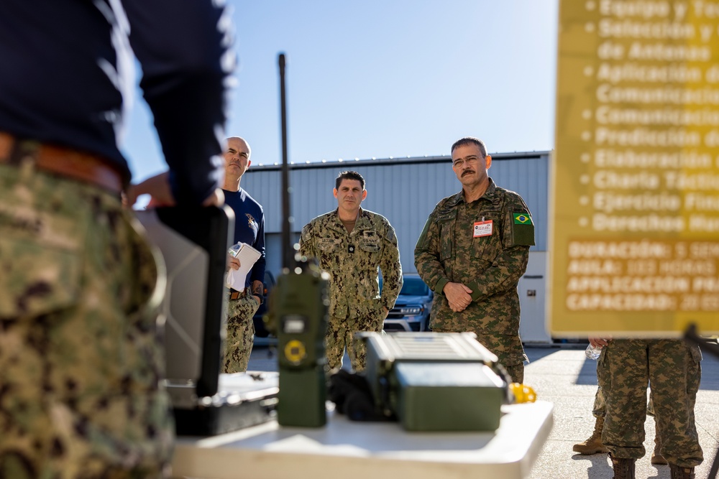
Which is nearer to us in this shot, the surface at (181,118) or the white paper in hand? surface at (181,118)
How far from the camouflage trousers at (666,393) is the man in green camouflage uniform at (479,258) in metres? 1.09
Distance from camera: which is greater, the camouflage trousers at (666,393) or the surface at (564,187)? camouflage trousers at (666,393)
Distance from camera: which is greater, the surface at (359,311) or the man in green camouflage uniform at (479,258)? surface at (359,311)
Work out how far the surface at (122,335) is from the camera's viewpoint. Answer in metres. 2.27
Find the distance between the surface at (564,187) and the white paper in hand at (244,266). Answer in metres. 2.71
